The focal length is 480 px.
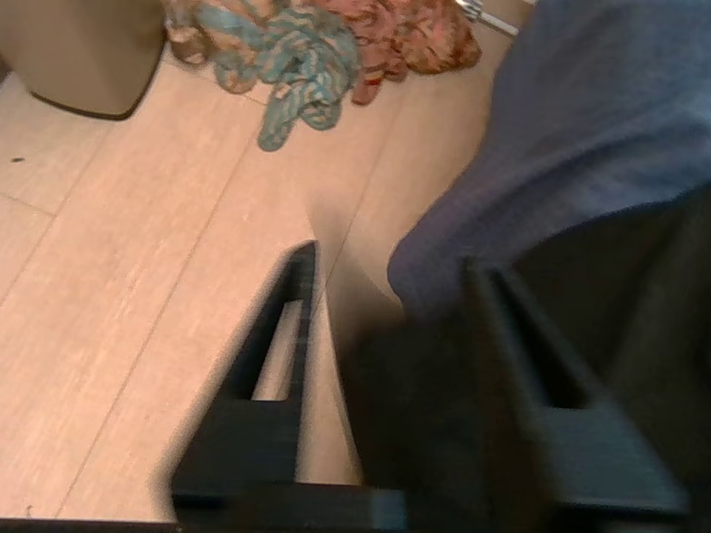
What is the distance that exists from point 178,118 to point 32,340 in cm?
39.1

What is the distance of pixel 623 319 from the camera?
17.4cm

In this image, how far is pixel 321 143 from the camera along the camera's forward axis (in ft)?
2.621

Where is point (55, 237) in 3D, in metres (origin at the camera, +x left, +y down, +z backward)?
(0.430, -0.042, -0.682)

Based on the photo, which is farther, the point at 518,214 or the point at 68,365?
the point at 68,365

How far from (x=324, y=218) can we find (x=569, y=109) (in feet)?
1.740

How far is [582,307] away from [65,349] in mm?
672

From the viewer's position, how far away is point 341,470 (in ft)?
2.178

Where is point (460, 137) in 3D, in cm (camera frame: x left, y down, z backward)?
(-18.5, -22.7, -85.1)

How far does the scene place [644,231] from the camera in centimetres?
18.1

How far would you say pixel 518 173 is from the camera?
0.260m

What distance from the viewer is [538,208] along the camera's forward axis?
0.235 meters

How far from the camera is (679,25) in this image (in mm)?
223

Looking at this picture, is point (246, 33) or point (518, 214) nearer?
point (518, 214)

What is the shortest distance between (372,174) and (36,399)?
1.916ft

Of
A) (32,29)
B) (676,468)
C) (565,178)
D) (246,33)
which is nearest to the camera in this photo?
(676,468)

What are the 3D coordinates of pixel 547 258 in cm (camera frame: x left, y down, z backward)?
(-8.5, -0.3, -21.2)

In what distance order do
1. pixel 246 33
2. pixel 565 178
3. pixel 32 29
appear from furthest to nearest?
pixel 246 33, pixel 32 29, pixel 565 178

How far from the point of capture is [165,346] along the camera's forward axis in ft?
2.198

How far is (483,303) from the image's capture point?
0.104 meters

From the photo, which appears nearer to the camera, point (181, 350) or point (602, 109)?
point (602, 109)

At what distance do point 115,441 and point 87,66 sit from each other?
0.502m

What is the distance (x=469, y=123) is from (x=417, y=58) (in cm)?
14.7
